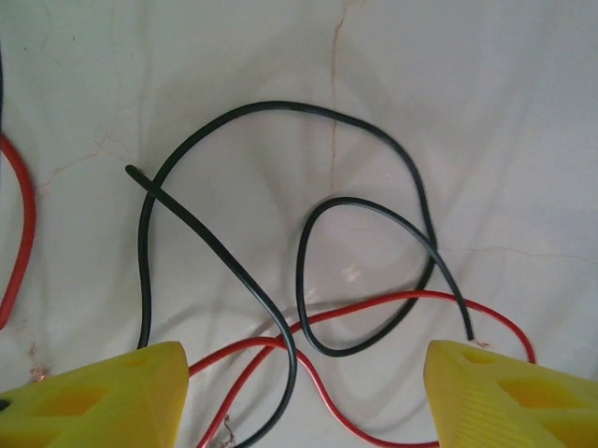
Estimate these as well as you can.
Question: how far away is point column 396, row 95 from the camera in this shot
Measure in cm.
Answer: That's 15.5 cm.

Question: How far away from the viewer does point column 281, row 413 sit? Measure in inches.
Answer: About 5.8 in from the camera.

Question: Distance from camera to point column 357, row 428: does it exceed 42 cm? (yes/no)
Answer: No

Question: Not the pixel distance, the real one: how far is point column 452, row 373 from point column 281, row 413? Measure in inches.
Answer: roughly 3.6 in

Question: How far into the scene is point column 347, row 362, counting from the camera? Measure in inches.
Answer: Roughly 6.5 in.

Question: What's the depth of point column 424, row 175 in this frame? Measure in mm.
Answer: Approximately 165 mm.

